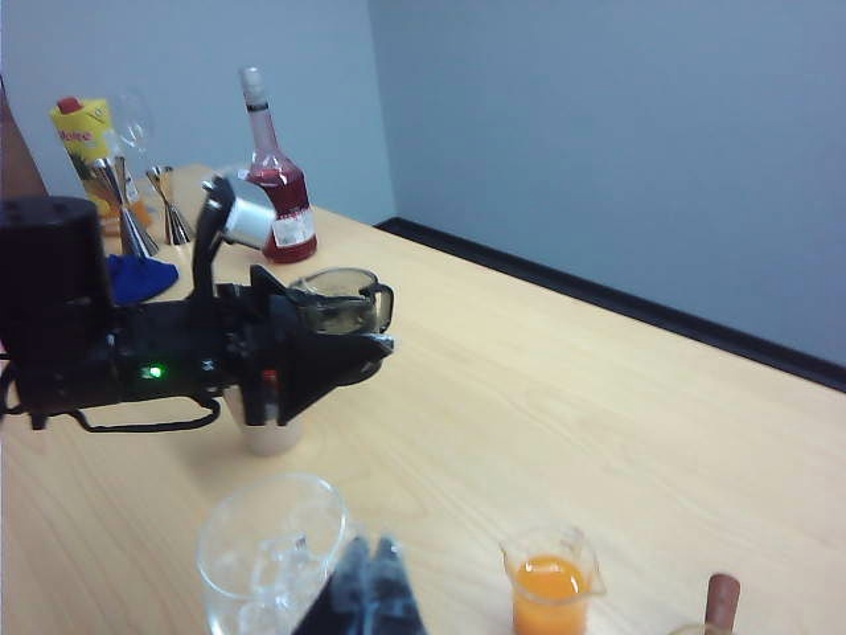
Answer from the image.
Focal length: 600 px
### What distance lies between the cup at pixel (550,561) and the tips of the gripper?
361 millimetres.

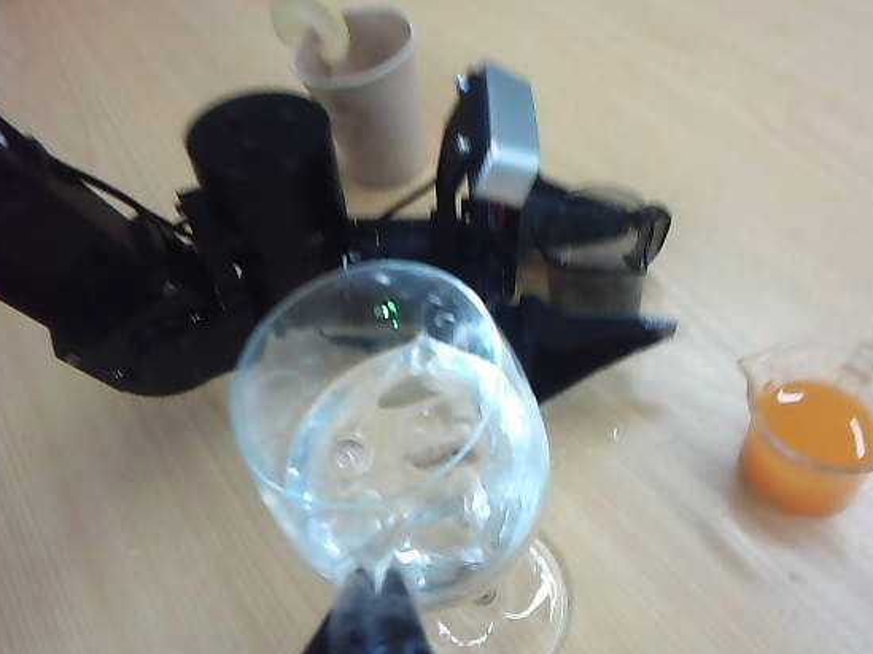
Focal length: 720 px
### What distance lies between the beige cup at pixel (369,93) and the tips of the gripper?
361 millimetres.

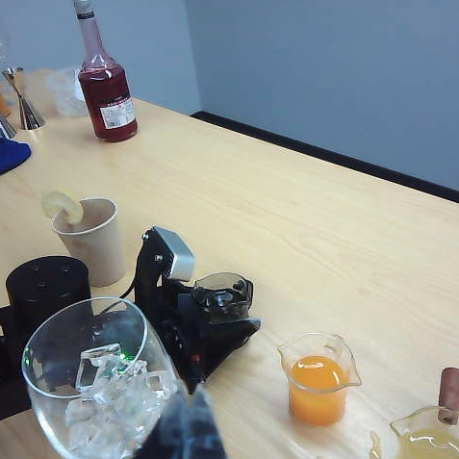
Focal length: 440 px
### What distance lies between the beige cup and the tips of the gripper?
435 millimetres.

